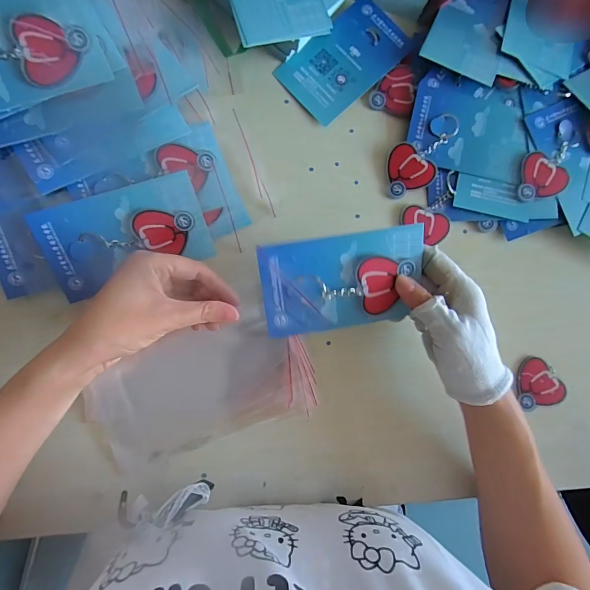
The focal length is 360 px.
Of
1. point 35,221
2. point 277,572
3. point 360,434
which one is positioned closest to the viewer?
point 277,572

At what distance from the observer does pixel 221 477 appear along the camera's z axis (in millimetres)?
332

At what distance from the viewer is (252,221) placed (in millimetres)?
349

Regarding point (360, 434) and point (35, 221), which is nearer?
point (35, 221)

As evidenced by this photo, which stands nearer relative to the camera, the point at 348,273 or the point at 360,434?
the point at 348,273

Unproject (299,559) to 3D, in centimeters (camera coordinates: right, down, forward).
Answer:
(0.3, 16.7, 22.6)

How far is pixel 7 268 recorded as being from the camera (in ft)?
1.00

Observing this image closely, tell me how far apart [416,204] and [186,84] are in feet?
0.82

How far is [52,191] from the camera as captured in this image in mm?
298

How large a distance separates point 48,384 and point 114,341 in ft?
0.16

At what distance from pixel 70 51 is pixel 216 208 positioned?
15.8 cm

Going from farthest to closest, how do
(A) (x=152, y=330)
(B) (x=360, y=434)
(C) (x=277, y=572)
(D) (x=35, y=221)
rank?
1. (B) (x=360, y=434)
2. (D) (x=35, y=221)
3. (A) (x=152, y=330)
4. (C) (x=277, y=572)

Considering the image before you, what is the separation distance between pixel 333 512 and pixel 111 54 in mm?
400

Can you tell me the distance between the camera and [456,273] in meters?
0.29

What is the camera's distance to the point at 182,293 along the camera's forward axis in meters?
0.30

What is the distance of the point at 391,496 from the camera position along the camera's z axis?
13.89 inches

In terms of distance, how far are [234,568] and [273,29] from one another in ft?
1.33

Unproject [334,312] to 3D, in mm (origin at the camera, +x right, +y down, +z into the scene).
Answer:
(33, 14, 299)

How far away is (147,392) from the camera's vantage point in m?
0.33

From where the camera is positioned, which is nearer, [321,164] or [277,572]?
[277,572]

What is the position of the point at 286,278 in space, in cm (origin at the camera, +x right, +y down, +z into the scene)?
(-0.7, -1.3, 28.3)

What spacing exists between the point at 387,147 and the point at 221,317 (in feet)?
0.83

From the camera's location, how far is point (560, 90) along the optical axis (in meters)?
0.38
